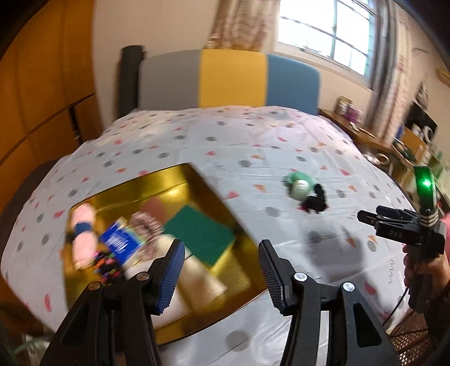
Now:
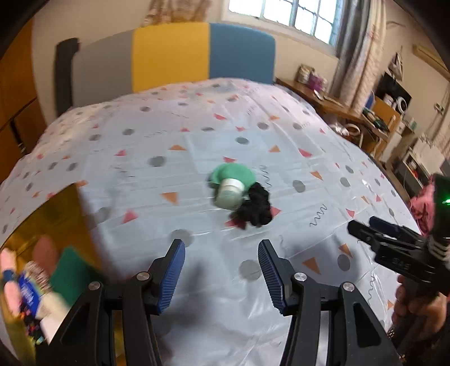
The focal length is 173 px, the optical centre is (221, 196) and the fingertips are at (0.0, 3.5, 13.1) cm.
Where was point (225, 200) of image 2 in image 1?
[298, 193]
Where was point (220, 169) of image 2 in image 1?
[292, 174]
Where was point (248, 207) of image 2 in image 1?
[314, 198]
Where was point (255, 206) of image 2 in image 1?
[318, 197]
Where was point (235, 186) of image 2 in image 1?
[305, 184]
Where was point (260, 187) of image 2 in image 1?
[320, 187]
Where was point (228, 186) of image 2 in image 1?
[300, 184]
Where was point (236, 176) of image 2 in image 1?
[304, 179]
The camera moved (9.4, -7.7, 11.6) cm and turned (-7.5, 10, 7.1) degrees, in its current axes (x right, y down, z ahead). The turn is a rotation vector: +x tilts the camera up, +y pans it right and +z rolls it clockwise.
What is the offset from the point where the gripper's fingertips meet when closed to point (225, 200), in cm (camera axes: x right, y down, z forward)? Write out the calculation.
Same point in image 1: (298, 193)
Lens distortion: too large to triangulate
Depth by eye ~ 25.5 cm
Right of the camera = (x - centre x) * depth / focal length = (225 - 221) * 25.5 / 173 = 0.6 cm
Down from the camera = (y - centre y) * depth / focal length = (200 - 196) * 25.5 / 173 = 0.6 cm
Offset = (right, down, depth) - fingertips = (0.6, 0.6, 25.5) - (0.0, 3.5, 13.1) = (0.6, -2.9, 12.4) cm
If I closed now, would that point be between the fingertips? no
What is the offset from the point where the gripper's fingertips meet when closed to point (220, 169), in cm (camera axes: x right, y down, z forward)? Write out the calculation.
Same point in image 1: (292, 174)
Lens distortion: too large to triangulate
Depth by eye ~ 28.6 cm
Right of the camera = (x - centre x) * depth / focal length = (220 - 221) * 28.6 / 173 = -0.2 cm
Down from the camera = (y - centre y) * depth / focal length = (169 - 196) * 28.6 / 173 = -4.5 cm
Offset = (right, down, depth) - fingertips = (-0.2, -4.5, 28.6) - (0.0, 3.5, 13.1) = (-0.2, -8.0, 15.5) cm
If I closed now, would that point be between the fingertips? no
